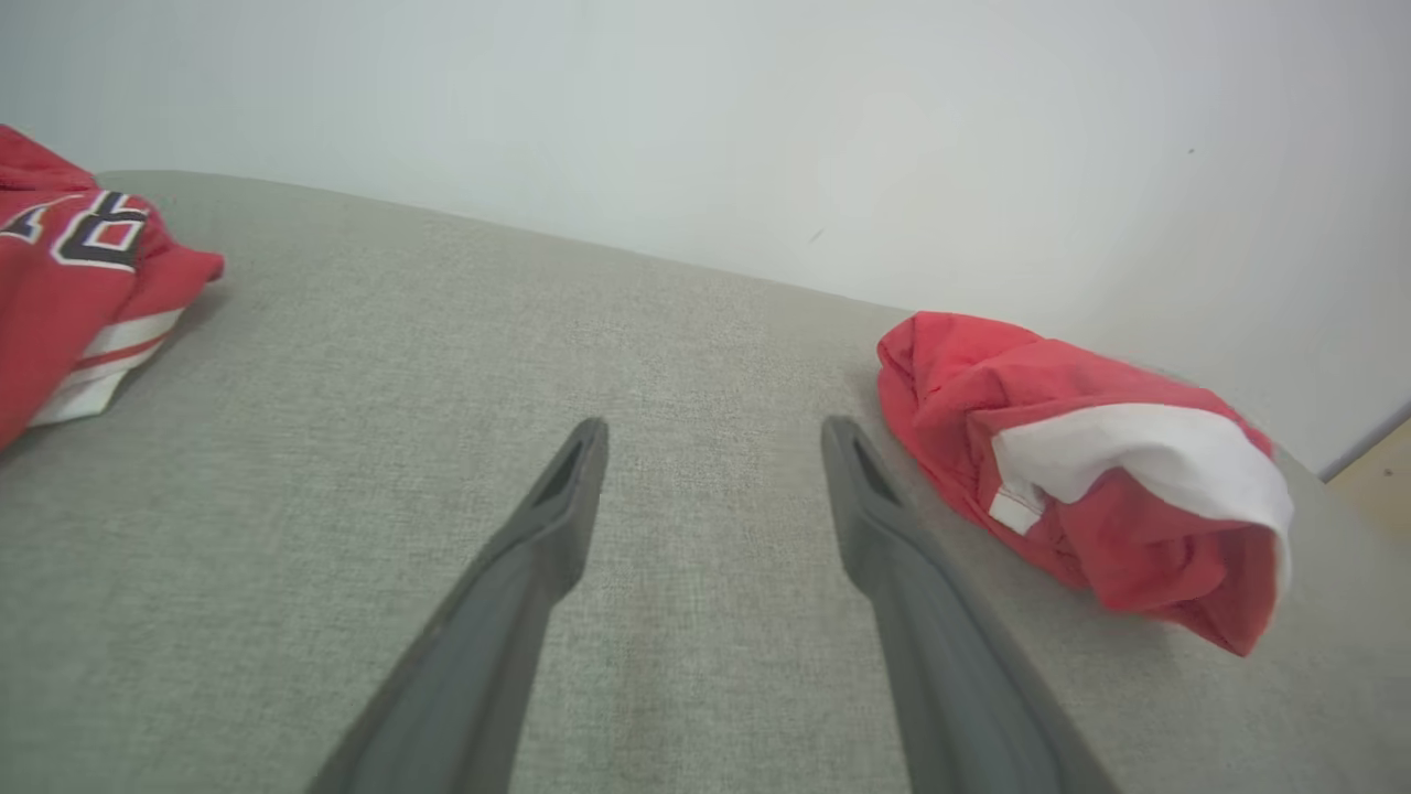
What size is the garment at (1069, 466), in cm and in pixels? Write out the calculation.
True size ~ 16.9 cm
Edge pixels: (880, 398), (1287, 545)
Size in pixels = sqrt((1287 - 880)**2 + (545 - 398)**2) = 433 px
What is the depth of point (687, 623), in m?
0.187
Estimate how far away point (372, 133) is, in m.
0.477
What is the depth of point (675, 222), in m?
0.559
